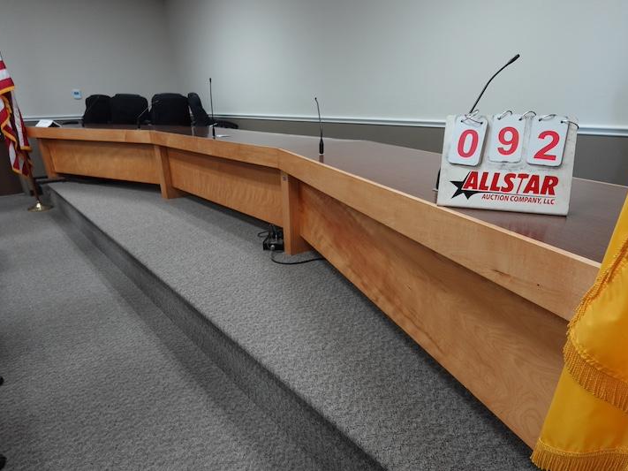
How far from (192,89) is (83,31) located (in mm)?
1476

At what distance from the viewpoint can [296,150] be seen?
167 centimetres

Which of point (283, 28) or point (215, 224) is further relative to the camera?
point (283, 28)

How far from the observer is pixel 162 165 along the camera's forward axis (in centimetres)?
283

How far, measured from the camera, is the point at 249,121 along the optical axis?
15.6ft

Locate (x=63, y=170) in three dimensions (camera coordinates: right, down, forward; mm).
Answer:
(-2490, -641, 3649)

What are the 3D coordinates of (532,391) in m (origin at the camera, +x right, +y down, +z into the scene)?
(0.43, 0.31, 0.69)

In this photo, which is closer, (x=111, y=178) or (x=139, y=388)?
(x=139, y=388)

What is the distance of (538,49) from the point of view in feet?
6.89

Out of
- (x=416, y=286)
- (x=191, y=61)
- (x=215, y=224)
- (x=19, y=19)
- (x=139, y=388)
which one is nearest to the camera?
(x=416, y=286)

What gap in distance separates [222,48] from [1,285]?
3901 millimetres

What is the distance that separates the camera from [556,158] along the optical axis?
652 mm

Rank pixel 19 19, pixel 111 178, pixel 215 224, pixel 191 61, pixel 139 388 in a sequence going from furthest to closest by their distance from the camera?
pixel 191 61 > pixel 19 19 > pixel 111 178 > pixel 215 224 > pixel 139 388

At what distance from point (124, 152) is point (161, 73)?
313cm

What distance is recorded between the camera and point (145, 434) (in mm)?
1172

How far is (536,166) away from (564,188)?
0.24 ft

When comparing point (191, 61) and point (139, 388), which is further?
point (191, 61)

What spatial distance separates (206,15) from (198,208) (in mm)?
3557

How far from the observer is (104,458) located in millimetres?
1106

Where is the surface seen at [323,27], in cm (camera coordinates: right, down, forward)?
(10, -198, 343)

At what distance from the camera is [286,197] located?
5.70 ft

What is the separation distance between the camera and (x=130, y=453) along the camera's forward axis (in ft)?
3.65

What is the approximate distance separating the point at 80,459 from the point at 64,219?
2.89 meters
